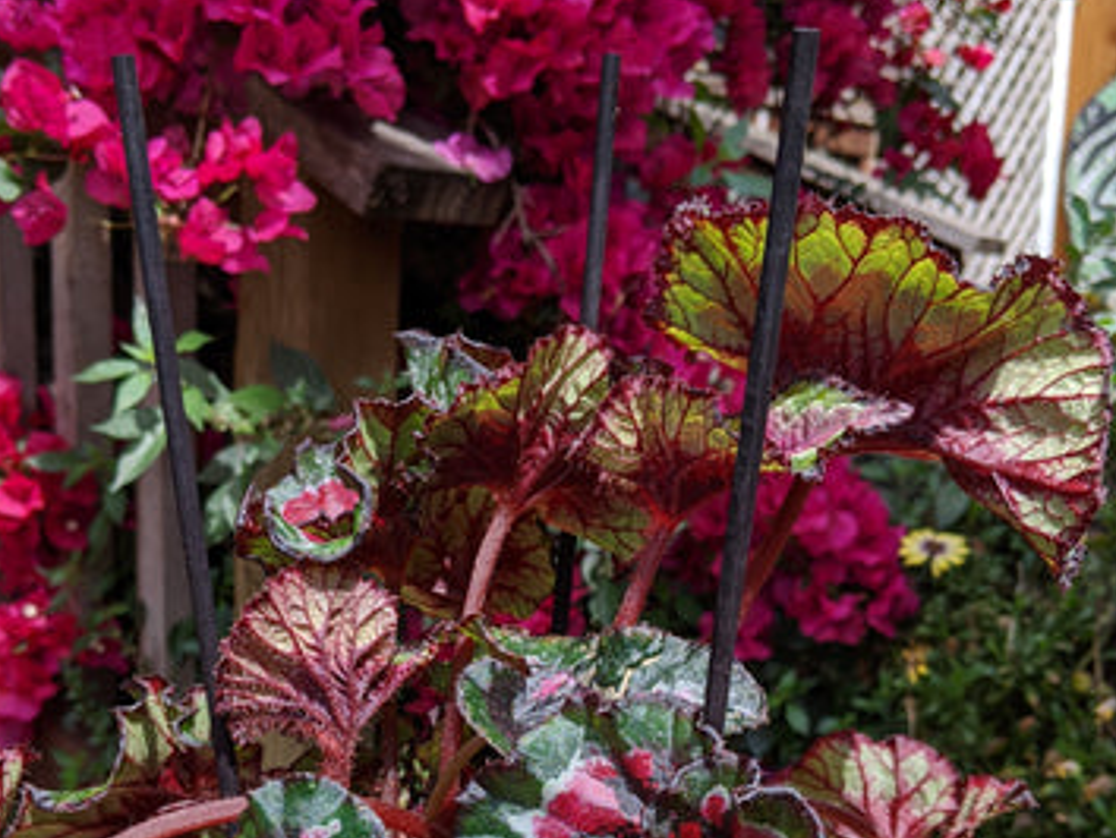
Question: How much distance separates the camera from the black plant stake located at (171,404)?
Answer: 771 millimetres

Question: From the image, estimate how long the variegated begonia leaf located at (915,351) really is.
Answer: 152 millimetres

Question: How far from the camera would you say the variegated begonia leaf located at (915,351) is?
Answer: 749 millimetres

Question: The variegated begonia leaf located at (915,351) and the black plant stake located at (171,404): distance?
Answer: 237 millimetres

